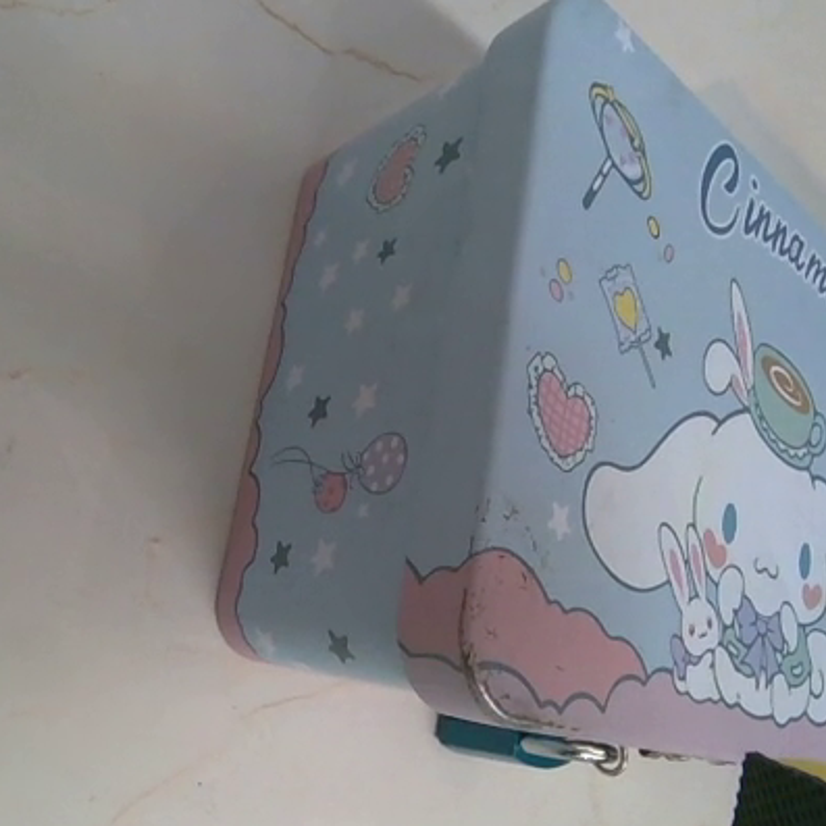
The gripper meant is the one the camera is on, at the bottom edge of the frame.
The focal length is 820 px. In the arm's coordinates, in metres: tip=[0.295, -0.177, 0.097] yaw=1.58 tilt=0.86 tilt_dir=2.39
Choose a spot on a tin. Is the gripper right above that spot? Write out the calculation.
Tin: at (560, 354)
Where the gripper would land: (66, 717)
Gap right in the picture ≈ 0.051 m
Gap up in the picture ≈ 0.062 m
Picture right, in the arm's axes = (cos(yaw), sin(yaw)) = (cos(1.58), sin(1.58)) = (-0.009, 1.000)
Picture up, in the arm's axes = (-sin(yaw), cos(yaw)) = (-1.000, -0.009)
Move = gap right × picture right + gap up × picture up = 0.051 × (-0.009, 1.000) + 0.062 × (-1.000, -0.009) = (-0.062, 0.050) m
Target = tip + move = (0.295, -0.177) + (-0.062, 0.050) = (0.233, -0.127) m
Distance to move = √((-0.062)² + 0.050²) = 0.080 m
Lined up (within 0.02 m)? 0.080 ≥ 0.02, so no
